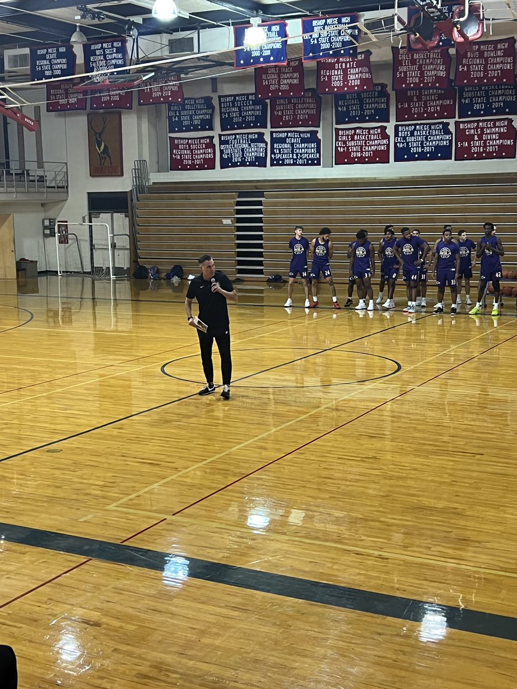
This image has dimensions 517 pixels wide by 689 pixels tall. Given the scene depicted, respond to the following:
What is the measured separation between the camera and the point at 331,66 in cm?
1967

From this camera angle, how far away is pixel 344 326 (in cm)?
1477

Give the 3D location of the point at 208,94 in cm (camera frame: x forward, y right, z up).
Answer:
(2506, -151, 760)

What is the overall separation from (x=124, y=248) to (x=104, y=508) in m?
21.4

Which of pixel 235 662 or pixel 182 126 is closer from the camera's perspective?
pixel 235 662

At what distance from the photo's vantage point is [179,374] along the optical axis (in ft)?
34.6

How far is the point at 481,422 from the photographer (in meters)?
7.98

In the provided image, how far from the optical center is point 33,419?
327 inches

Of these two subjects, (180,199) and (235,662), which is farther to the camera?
(180,199)

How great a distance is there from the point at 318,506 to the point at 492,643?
2.05 metres

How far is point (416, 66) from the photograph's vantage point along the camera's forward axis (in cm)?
1992

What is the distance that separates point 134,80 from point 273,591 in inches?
719

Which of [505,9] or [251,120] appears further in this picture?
[251,120]

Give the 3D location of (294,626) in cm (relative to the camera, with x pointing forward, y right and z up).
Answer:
(401, 18, -137)

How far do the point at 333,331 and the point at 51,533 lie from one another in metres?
9.39

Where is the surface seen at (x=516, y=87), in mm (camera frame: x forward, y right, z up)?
(20484, 6397, 6383)

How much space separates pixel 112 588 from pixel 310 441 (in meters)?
3.25

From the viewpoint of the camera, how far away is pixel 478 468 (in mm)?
6535

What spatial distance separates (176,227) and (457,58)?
32.1 ft

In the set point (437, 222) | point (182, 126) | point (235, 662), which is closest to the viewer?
point (235, 662)

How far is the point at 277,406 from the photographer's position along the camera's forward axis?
8812 mm

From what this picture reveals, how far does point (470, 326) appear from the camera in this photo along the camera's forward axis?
14594 mm

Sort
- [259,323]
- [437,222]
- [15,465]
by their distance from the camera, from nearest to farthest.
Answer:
[15,465]
[259,323]
[437,222]
